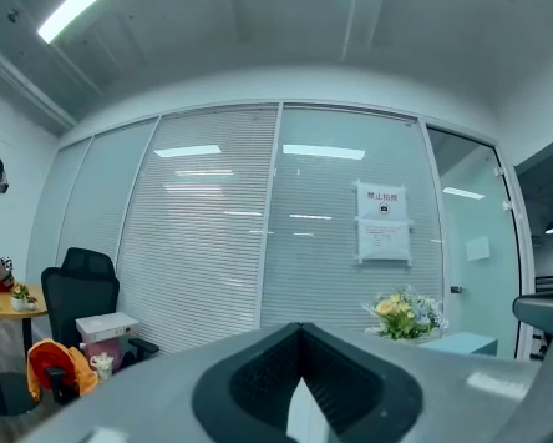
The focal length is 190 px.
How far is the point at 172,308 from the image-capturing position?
993mm

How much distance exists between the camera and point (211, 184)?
117.4 cm

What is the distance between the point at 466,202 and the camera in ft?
4.189

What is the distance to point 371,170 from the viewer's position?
1066 millimetres

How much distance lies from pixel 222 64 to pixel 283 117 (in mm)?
1048

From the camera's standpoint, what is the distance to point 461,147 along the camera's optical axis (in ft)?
3.769

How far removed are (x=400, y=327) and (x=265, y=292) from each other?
69.9 cm

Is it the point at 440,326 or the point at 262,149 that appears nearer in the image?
the point at 440,326

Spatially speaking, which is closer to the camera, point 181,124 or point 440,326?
point 440,326

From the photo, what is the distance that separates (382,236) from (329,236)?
307 mm

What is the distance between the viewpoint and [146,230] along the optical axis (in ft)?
3.797

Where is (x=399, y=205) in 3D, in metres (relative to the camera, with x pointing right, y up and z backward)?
(0.725, 0.104, -0.978)

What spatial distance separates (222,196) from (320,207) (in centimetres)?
59.3

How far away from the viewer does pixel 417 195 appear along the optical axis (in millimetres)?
988

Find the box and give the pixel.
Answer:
[463,341]

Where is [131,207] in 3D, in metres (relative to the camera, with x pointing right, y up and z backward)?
(-1.070, 0.110, -1.229)

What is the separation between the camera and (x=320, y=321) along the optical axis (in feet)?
2.890

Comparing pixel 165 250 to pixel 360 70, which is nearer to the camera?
pixel 165 250
